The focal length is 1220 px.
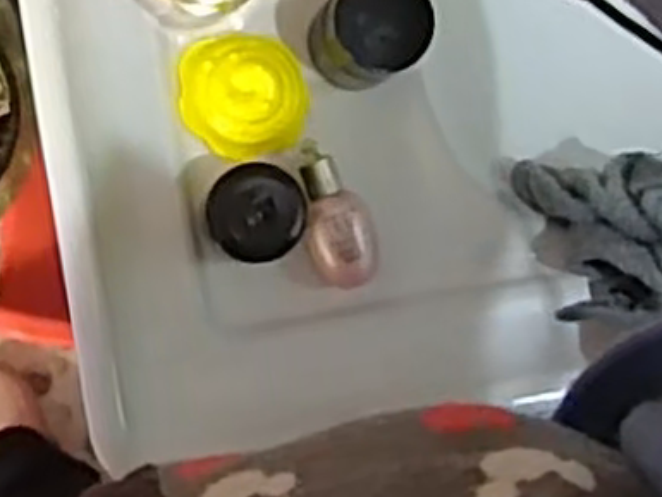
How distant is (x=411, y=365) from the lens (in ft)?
2.12

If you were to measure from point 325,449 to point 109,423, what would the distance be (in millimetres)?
270

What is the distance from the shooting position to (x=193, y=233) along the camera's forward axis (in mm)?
600

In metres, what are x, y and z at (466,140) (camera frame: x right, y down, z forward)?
(0.072, -0.057, 0.643)

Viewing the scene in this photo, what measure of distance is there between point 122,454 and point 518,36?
16.63 inches

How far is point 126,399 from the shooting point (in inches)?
22.19

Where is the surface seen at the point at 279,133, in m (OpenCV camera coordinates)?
(-0.025, -0.056, 0.593)

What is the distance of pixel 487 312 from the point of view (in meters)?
0.63

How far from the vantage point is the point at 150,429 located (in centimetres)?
56.7

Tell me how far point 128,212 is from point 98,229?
0.062ft

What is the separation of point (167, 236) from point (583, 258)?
0.21 meters

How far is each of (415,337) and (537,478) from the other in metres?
0.38

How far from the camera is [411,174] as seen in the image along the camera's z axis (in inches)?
24.21

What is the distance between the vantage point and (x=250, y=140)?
582mm

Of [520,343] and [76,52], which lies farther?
[520,343]

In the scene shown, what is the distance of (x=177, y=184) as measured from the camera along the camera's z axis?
59.6 centimetres

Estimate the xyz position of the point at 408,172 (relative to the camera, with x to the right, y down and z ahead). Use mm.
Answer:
(39, -38, 616)

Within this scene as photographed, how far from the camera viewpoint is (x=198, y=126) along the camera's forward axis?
23.51 inches

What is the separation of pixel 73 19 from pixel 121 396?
0.577 ft
